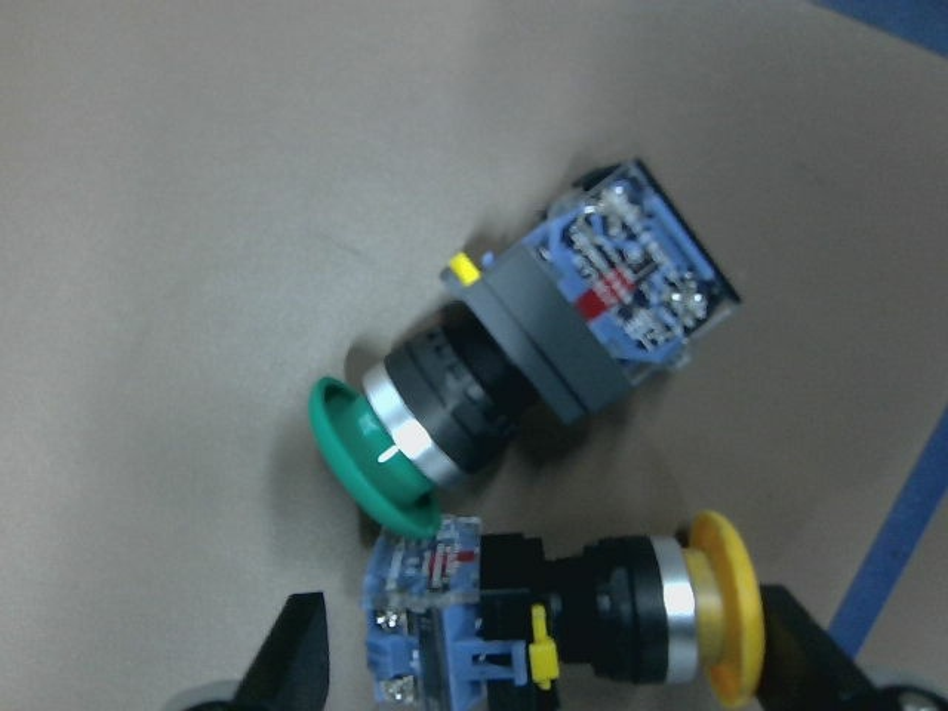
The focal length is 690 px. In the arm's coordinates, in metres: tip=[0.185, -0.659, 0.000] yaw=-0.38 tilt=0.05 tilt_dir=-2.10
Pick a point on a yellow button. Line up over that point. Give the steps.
Yellow button: pixel (578, 622)
Going straight down, the gripper lands at: (531, 604)
Error right in the image ≈ 0.008 m
Error up in the image ≈ 0.011 m, ignoring height (the point only appears below the landing spot because of the viewpoint)
Image right, in the arm's axes = (cos(yaw), sin(yaw)) = (cos(-0.38), sin(-0.38)) = (0.929, -0.371)
Image up, in the arm's axes = (-sin(yaw), cos(yaw)) = (0.371, 0.929)
Move = error right · image right + error up · image up = 0.008 · (0.929, -0.371) + 0.011 · (0.371, 0.929) = (0.012, 0.007) m
Target = tip + move = (0.185, -0.659) + (0.012, 0.007) = (0.197, -0.652) m
Distance to move = √(0.012² + 0.007²) = 0.014 m
Already lined up (within 0.02 m)? 0.014 < 0.02, so yes
